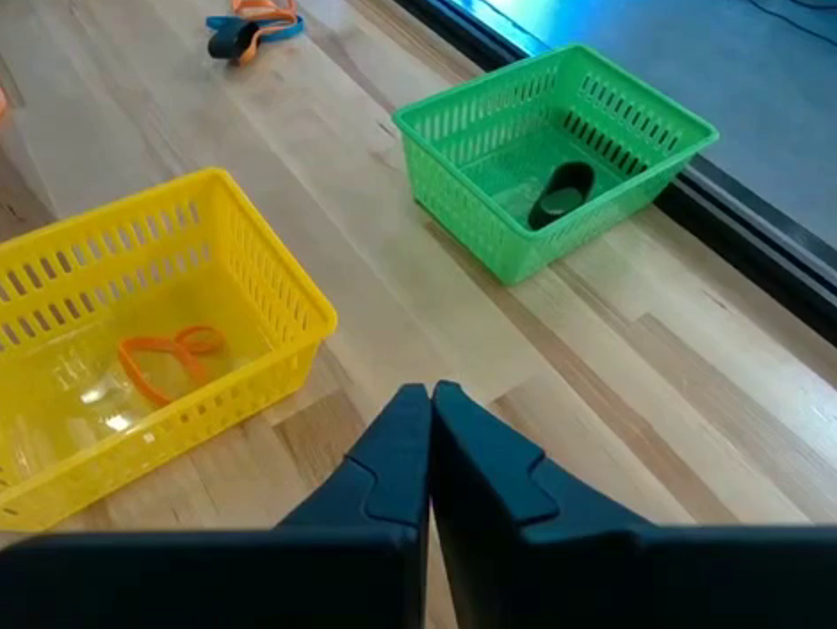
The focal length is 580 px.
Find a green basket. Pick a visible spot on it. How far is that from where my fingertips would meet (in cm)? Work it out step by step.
Where the fingertips would meet: at (436, 407), depth ~ 10.9 cm
Green basket: at (556, 111), depth ~ 39.1 cm
Forward = object depth - fingertip depth = 39.1 - 10.9 = 28.2 cm
Right of the fingertips ~ 10.9 cm
Down from the fingertips ~ -15.2 cm
Straight-line distance = sqrt(forward**2 + right**2 + down**2) = sqrt(28.2**2 + 10.9**2 + (-15.2)**2) = 33.8 cm
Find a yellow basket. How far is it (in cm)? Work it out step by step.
Pixel: (31, 432)
Edge pixels: (54, 224), (145, 471)
Apparent span = sqrt((145 - 54)**2 + (471 - 224)**2) = 263 px
Actual span ~ 11.4 cm
Depth = focal length * actual span / apparent span = 580 * 11.4 / 263 = 25.1 cm
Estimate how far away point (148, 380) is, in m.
0.269
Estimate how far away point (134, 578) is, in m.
0.034
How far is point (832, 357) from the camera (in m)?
0.304
